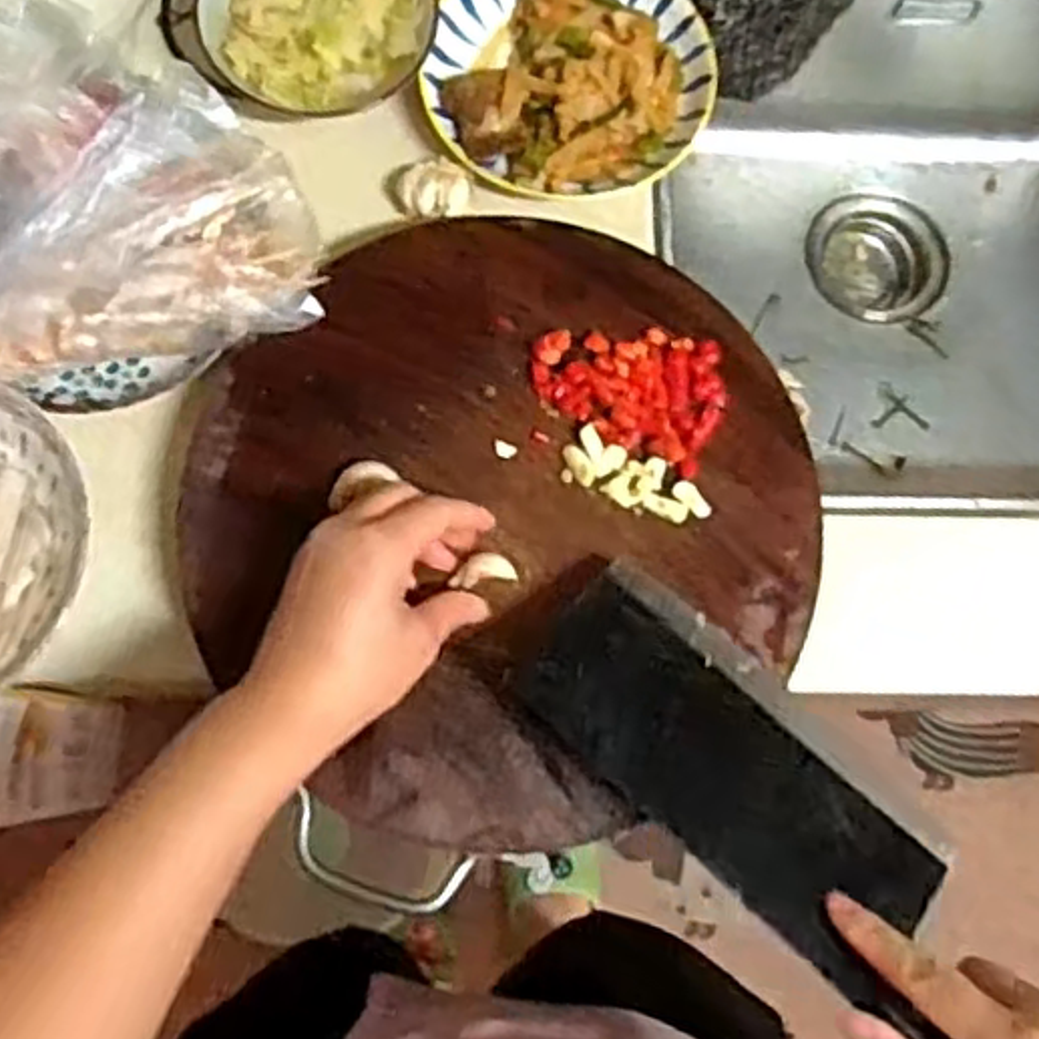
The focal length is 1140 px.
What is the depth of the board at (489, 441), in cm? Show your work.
Opposite edges: (176, 534), (822, 534)
True size ≈ 33.1 cm
Size in pixels = 822 - 176 = 646 px
Depth = focal length · true size / size in pixels = 1140 · 33.1 / 646 = 58.4 cm
